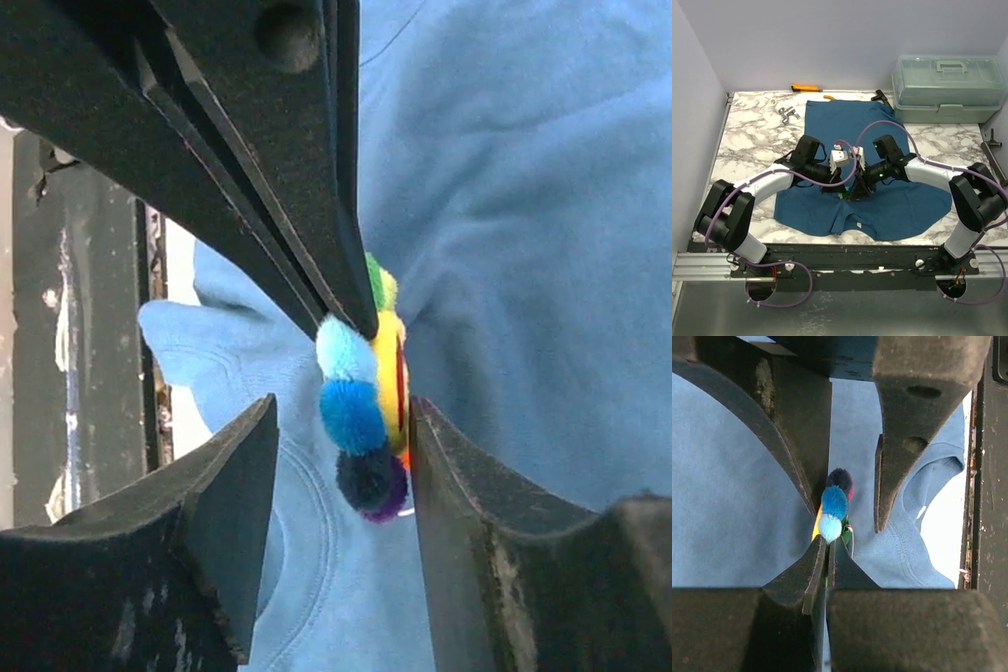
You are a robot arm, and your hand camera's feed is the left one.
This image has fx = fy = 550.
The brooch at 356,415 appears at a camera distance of 11.8 centimetres.
